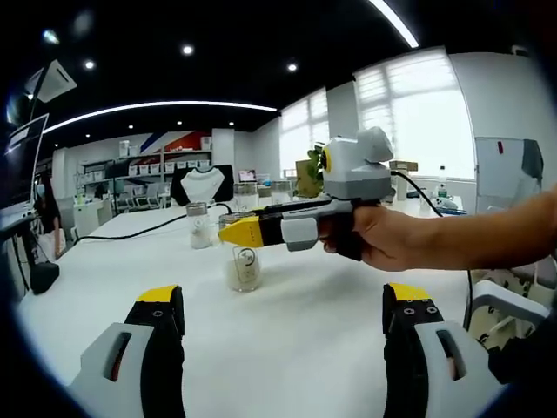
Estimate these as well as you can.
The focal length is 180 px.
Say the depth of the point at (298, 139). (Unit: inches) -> 148.0 inches.
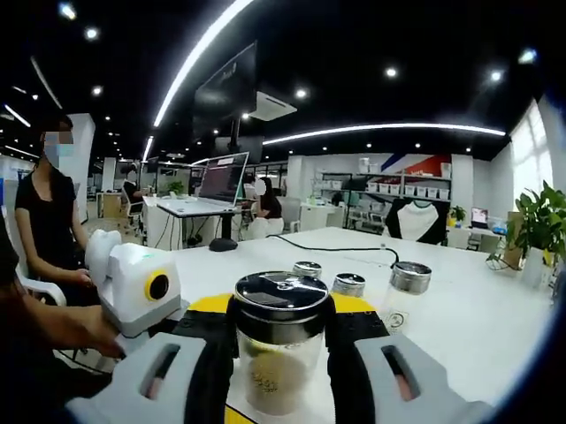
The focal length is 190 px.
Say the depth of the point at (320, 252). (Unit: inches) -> 25.5 inches.
